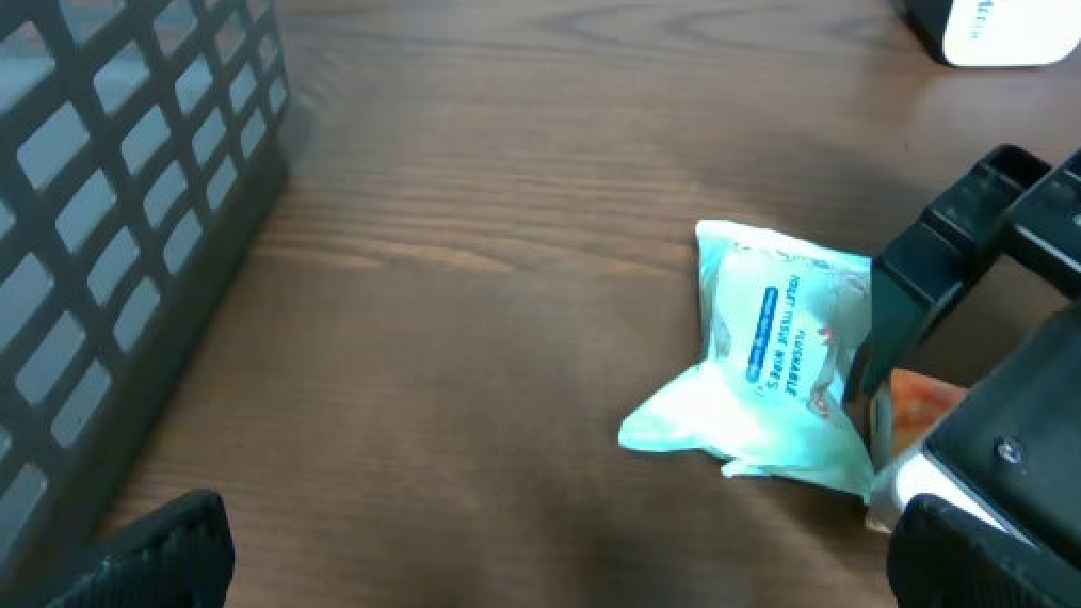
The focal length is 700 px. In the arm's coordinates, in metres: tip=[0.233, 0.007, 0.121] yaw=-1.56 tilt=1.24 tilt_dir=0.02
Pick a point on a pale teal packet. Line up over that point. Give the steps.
Pale teal packet: at (775, 353)
Spot straight below the gripper: below the image
Offset right in the image ≈ 0.074 m
Offset up in the image ≈ 0.105 m
Image right, in the arm's axes = (cos(yaw), sin(yaw)) = (cos(-1.56), sin(-1.56)) = (0.011, -1.000)
Image up, in the arm's axes = (-sin(yaw), cos(yaw)) = (1.000, 0.011)
Move = offset right × image right + offset up × image up = 0.074 × (0.011, -1.000) + 0.105 × (1.000, 0.011) = (0.106, -0.073) m
Target = tip + move = (0.233, 0.007) + (0.106, -0.073) = (0.339, -0.066) m
Distance to move = √(0.106² + (-0.073)²) = 0.129 m
Lined up already (within 0.02 m)? 0.129 ≥ 0.02, so no
